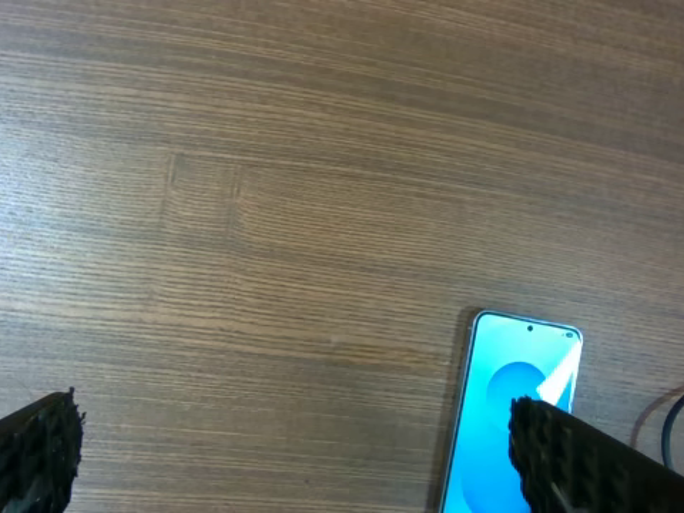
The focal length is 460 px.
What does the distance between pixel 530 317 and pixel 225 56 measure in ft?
0.789

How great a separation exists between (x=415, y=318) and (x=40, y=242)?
21.3cm

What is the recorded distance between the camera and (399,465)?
0.271 m

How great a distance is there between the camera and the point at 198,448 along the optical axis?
246 millimetres

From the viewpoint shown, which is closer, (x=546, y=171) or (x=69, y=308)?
(x=69, y=308)

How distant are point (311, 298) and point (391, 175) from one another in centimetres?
8.7

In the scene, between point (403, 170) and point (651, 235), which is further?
point (651, 235)

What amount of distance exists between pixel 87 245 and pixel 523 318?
254 mm

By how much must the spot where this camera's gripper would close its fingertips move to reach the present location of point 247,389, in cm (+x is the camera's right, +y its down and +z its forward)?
(-4.4, 4.0, 15.9)

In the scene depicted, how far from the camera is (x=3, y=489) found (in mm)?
69

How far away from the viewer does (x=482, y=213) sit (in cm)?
29.0

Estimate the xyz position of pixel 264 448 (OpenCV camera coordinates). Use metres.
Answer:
(-0.044, 0.107, 0.254)

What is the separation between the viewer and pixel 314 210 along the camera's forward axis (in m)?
0.267

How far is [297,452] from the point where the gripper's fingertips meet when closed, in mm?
181

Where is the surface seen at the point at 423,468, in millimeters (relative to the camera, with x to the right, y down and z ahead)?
(48, 124, 274)

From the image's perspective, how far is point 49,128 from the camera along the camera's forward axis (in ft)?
0.779

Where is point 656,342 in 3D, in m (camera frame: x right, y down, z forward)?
(0.202, 0.056, 0.312)

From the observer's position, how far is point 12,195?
0.759 ft

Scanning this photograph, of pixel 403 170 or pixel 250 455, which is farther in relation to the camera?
pixel 403 170

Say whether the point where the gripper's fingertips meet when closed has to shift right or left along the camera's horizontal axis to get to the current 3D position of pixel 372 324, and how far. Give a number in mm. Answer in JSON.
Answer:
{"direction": "right", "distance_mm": 26}

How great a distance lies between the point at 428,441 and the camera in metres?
0.275

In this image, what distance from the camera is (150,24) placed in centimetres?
25.2

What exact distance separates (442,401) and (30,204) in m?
0.257

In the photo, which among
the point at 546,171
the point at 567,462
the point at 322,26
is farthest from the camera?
the point at 546,171

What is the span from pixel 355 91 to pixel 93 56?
14.9 cm

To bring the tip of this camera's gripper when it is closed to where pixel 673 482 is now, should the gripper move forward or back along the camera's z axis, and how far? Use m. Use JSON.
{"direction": "back", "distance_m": 0.029}

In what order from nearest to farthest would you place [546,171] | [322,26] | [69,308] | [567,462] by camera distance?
[567,462], [69,308], [322,26], [546,171]
